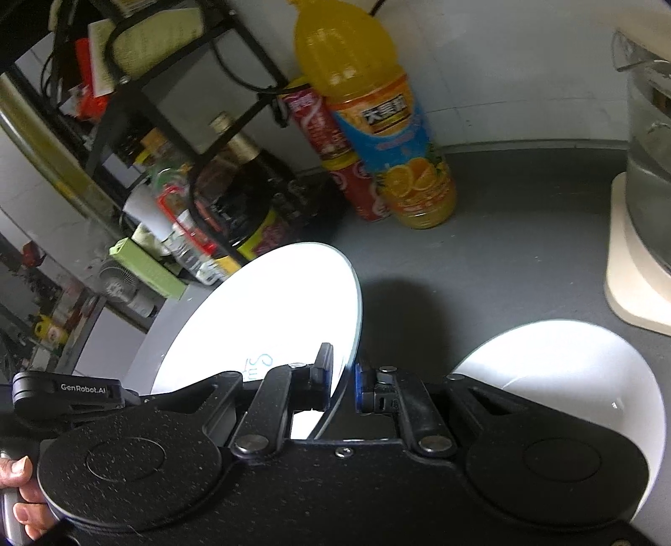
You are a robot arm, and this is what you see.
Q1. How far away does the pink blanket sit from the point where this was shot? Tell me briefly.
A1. I can't spot any pink blanket.

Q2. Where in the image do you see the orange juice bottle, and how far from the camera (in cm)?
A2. column 378, row 122, 24.1 centimetres

